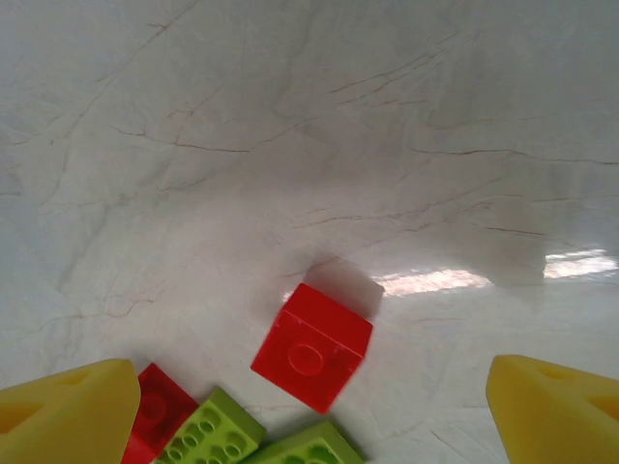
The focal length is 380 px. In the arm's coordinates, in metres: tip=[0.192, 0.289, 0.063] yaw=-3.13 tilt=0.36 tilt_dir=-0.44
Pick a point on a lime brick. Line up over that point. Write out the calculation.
Lime brick: at (220, 434)
Spot straight below the gripper: (355, 287)
Offset right in the picture ~ -0.061 m
Offset up in the picture ~ -0.081 m
Picture right, in the arm's axes = (cos(yaw), sin(yaw)) = (cos(-3.13), sin(-3.13)) = (-1.000, -0.012)
Picture up, in the arm's axes = (-sin(yaw), cos(yaw)) = (0.012, -1.000)
Move = offset right * picture right + offset up * picture up = -0.061 * (-1.000, -0.012) + (-0.081) * (0.012, -1.000) = (0.060, 0.082) m
New position = tip + move = (0.192, 0.289) + (0.060, 0.082) = (0.252, 0.371) m
Length of the move = sqrt(0.060**2 + 0.082**2) = 0.102 m
Lined up before moving (within 0.02 m)? 0.102 >= 0.02, so no
